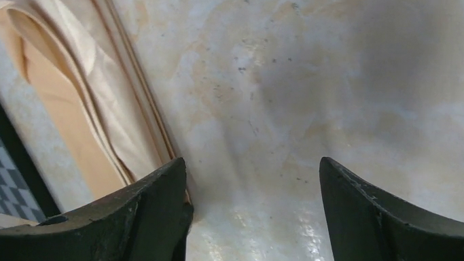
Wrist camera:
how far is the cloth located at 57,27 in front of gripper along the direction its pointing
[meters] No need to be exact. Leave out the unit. 0.15
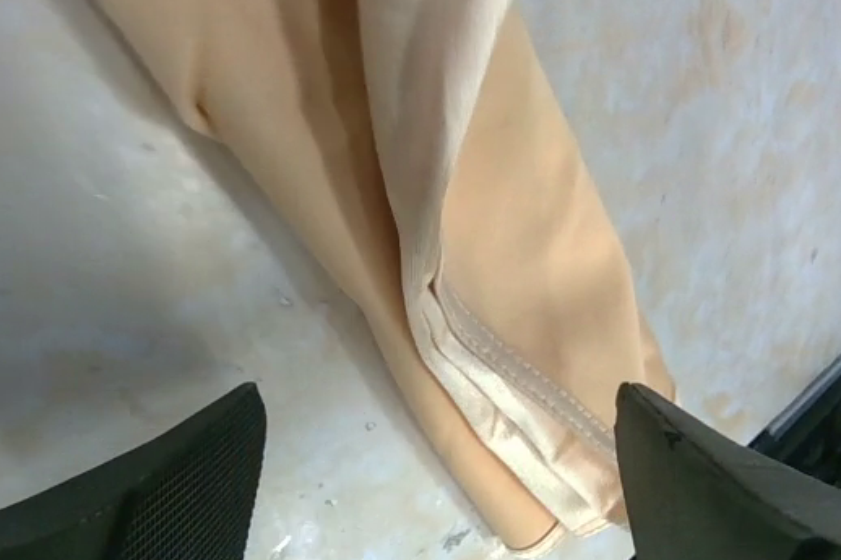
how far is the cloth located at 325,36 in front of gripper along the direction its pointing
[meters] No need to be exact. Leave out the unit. 0.06
